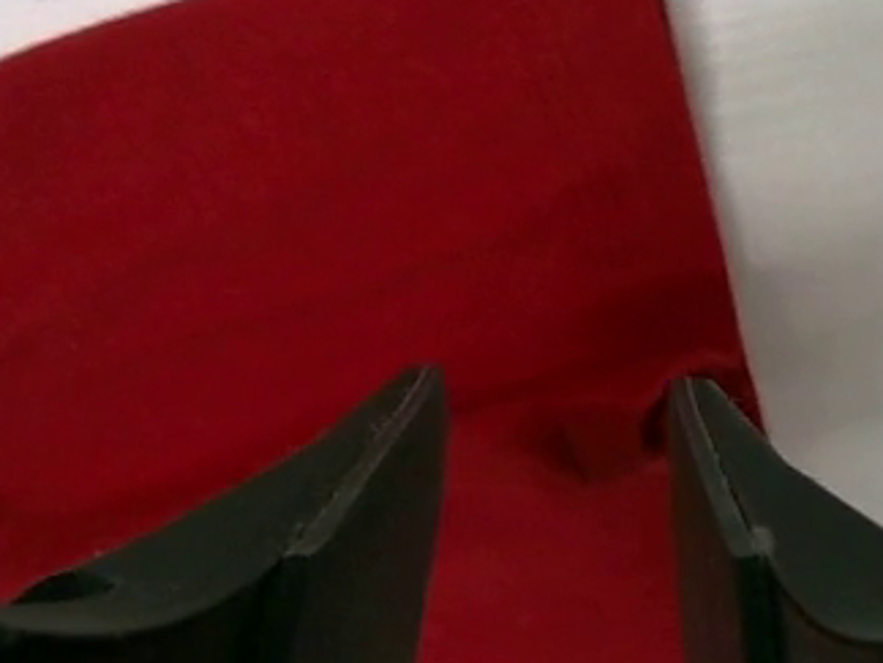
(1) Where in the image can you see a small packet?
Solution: Can't see any small packet.
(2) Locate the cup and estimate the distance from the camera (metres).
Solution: Not in this picture.
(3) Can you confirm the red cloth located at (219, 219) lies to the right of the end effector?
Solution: No.
